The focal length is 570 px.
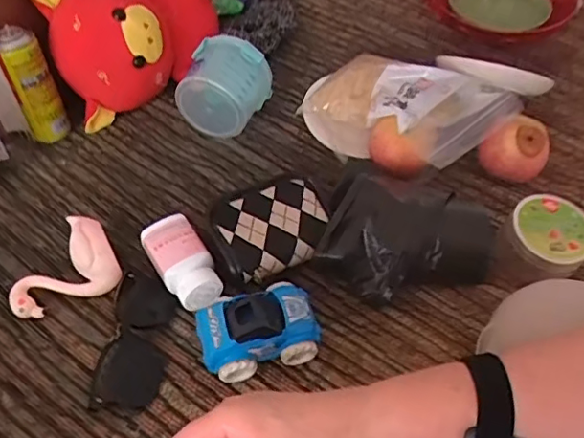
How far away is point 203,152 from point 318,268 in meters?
0.222

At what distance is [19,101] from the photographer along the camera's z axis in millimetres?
672

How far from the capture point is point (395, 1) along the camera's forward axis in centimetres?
83.2

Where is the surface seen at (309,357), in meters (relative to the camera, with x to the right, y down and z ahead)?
(0.016, 0.125, 0.514)

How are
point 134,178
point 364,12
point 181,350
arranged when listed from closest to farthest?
point 181,350 → point 134,178 → point 364,12

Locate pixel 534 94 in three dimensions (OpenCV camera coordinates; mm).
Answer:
(304, -156, 714)

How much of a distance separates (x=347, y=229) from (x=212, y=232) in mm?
133

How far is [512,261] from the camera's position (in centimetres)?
58.3

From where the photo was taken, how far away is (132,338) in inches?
21.12

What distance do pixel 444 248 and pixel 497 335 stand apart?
130mm

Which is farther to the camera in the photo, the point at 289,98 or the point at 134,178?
the point at 289,98

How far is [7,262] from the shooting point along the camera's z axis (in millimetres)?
587

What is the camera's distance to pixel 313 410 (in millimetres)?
341

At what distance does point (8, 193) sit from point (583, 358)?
23.58 inches

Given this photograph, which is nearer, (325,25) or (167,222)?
(167,222)

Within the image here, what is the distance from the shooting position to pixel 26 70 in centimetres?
65.5

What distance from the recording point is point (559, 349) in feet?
1.171

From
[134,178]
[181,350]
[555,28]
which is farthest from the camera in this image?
[555,28]

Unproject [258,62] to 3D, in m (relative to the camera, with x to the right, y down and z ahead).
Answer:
(-0.039, -0.186, 0.679)

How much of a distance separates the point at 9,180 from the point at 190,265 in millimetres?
281

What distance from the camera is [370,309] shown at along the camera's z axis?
55.9 cm

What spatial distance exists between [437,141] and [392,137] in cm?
5.4

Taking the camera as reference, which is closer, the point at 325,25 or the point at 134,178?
the point at 134,178
